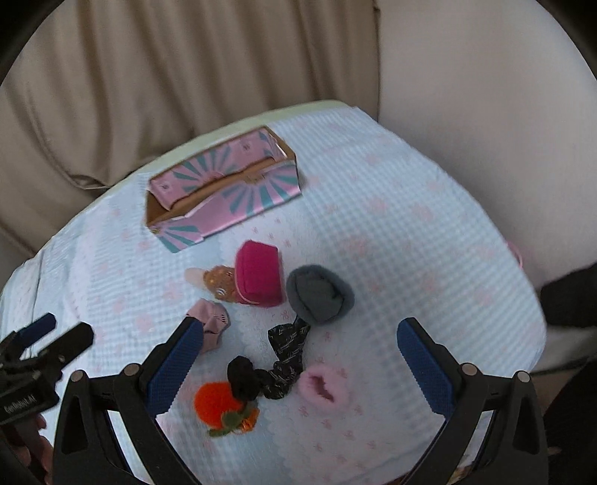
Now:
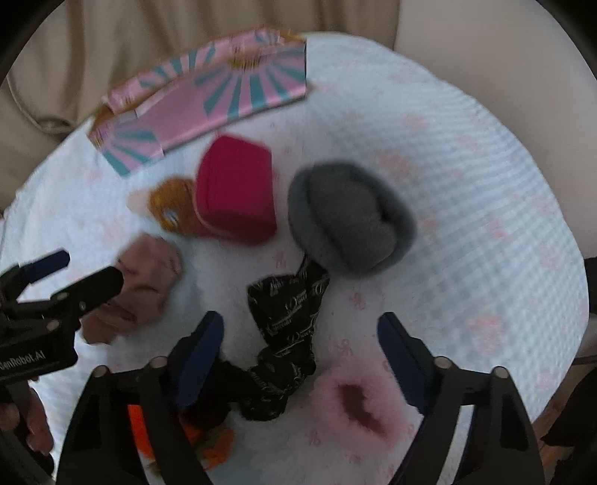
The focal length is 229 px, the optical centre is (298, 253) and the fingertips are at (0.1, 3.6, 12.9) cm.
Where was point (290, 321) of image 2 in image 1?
[288, 346]
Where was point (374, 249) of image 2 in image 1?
[328, 312]
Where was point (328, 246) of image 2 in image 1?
[305, 312]
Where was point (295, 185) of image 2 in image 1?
[289, 281]
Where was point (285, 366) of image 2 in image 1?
[286, 368]
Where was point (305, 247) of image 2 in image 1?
[296, 311]
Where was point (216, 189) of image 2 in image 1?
[248, 279]
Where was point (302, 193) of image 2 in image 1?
[293, 286]
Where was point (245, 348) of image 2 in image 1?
[268, 361]
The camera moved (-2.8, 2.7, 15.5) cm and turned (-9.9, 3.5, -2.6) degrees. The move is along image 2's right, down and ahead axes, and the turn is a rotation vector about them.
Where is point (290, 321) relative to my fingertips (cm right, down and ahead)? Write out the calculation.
Match in image 1: (288, 346)
Lens distortion: too large to triangulate
Depth by eye: about 13.4 cm
Right of the camera = (x - centre x) * depth / focal length = (290 - 298) * 13.4 / 229 = -0.5 cm
Down from the camera = (y - centre y) * depth / focal length = (321 - 253) * 13.4 / 229 = 4.0 cm
Offset = (right, down, depth) - fingertips = (-0.5, 4.0, 13.4) - (0.1, 3.6, 12.9) = (-0.6, 0.4, 0.5) cm
Between the fingers? yes
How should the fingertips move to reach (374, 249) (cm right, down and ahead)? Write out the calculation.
Match in image 1: (328, 312)
Lens distortion: small
With the camera's turn undone = (328, 312) rotated by (9.9, -3.5, 2.6) degrees = (311, 272)
Disparity in x = 311 - 374 = -63 px
Pixels from centre = 311 - 298 = 13 px
Depth = (focal length * move right - pixels from centre * move ahead) / disparity = (229 * (-2.8) - 13 * 15.5) / (-63) = (-641.2 - 201.5) / (-63) = -842.7 / (-63) = 13.4 cm
Right of the camera: about 4.6 cm
Down from the camera: about -0.2 cm
Offset = (right, down, depth) - fingertips = (4.6, -0.2, 13.4) - (0.1, 3.6, 12.9) = (4.5, -3.8, 0.5) cm
Between the fingers? no
